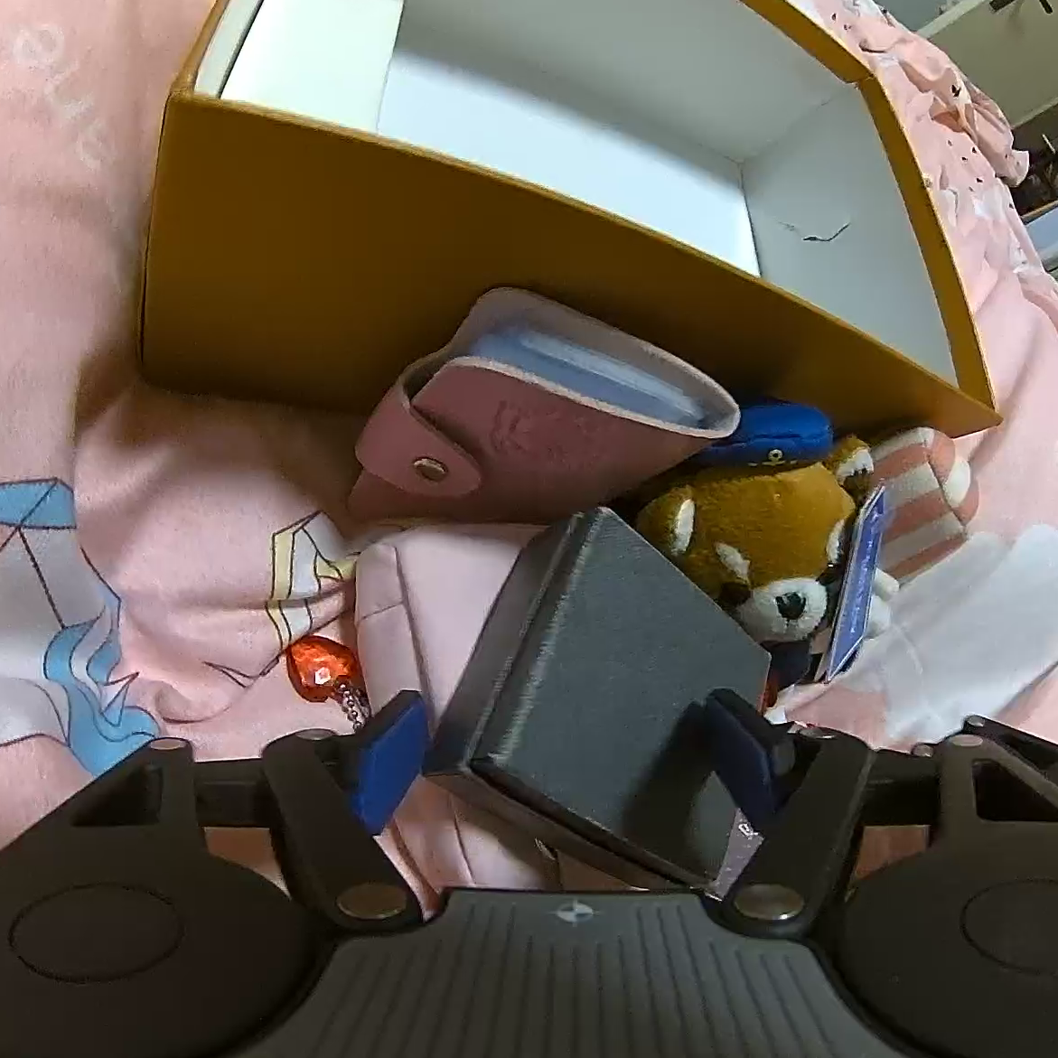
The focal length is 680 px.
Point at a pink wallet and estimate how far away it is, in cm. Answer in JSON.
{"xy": [543, 418], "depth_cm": 15.0}
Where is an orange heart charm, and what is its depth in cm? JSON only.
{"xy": [323, 668], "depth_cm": 17.0}
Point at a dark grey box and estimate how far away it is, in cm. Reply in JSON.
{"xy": [616, 663], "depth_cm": 14.3}
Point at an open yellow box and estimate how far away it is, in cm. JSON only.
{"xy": [354, 274], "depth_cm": 13.0}
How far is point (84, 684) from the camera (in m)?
0.123
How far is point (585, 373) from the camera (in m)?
0.147
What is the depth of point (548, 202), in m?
0.116
